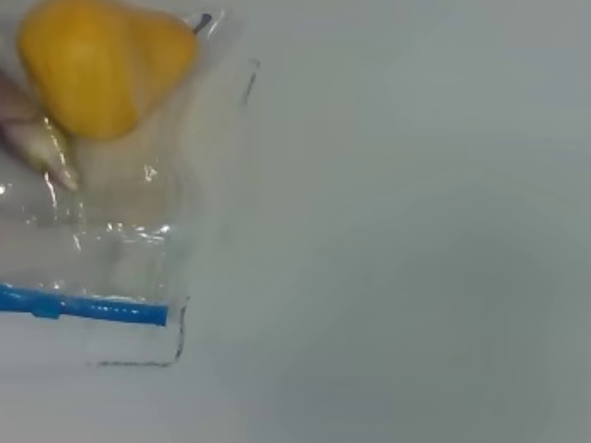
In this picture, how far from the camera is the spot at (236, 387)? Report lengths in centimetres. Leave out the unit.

45.6

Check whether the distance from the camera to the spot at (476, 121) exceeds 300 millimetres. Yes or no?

yes

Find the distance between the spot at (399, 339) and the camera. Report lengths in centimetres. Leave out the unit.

46.7

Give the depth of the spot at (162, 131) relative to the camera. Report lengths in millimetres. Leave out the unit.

565

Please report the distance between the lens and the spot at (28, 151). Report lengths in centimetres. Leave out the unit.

54.7

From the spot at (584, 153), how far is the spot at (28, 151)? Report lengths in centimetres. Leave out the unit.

28.6

